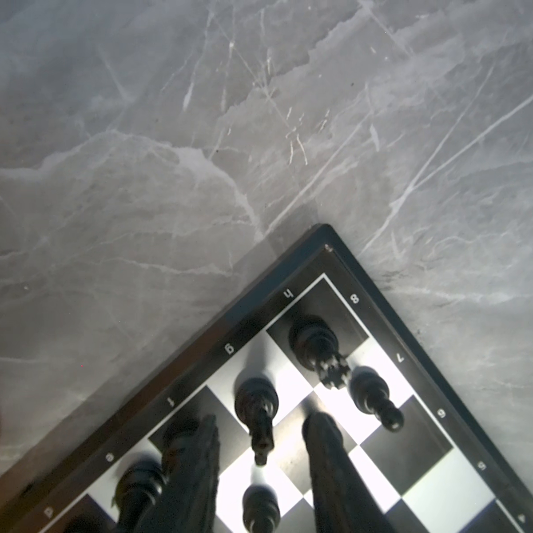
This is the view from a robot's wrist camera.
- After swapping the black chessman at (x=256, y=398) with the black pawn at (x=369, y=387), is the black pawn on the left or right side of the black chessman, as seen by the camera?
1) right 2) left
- 2
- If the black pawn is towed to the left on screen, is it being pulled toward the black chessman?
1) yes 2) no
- 1
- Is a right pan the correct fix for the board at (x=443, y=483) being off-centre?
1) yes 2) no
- 1
